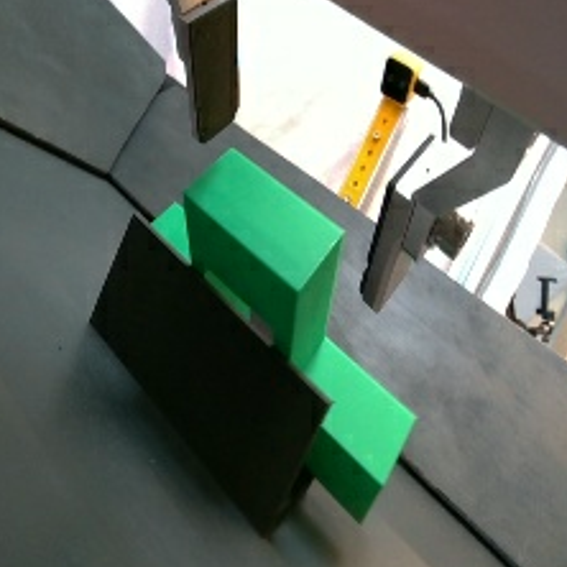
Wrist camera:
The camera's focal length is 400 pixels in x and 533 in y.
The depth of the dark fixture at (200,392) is 0.175 meters.
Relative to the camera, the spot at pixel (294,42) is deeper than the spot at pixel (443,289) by 0.191 meters.
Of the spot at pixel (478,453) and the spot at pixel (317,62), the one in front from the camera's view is the spot at pixel (478,453).
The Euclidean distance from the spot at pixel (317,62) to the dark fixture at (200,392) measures 0.571 meters.
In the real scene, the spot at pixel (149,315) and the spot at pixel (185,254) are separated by 0.040 meters, point to point.
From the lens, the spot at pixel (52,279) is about 0.211 meters away.
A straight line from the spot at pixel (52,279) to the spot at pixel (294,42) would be 0.564 meters long.
